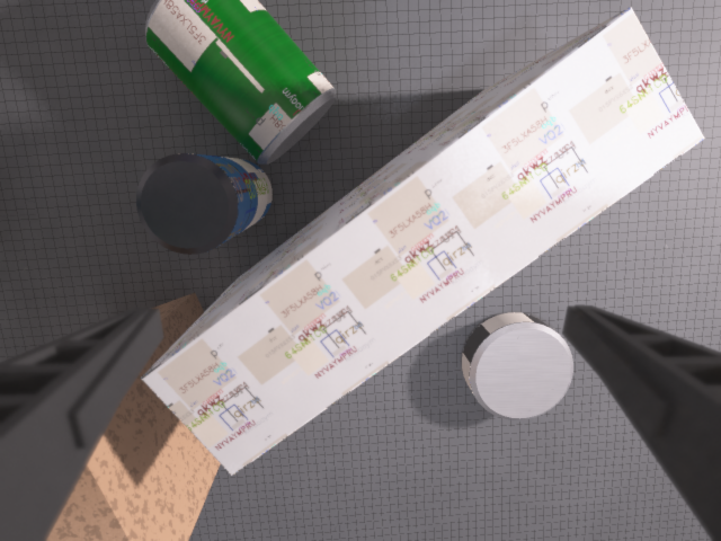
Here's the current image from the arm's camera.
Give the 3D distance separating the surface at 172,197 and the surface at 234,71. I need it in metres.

roughly 0.097 m

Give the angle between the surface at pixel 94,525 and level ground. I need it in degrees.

roughly 0°

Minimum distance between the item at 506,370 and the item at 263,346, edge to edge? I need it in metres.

roughly 0.094 m

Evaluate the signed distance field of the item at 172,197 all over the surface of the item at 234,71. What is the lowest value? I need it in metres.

roughly 0.005 m

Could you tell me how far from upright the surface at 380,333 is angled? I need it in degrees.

roughly 90°

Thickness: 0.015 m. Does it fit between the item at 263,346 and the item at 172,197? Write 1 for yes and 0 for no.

1

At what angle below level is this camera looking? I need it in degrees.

roughly 78°

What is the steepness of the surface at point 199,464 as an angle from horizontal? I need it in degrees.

roughly 90°

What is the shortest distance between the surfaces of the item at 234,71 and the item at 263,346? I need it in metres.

roughly 0.053 m

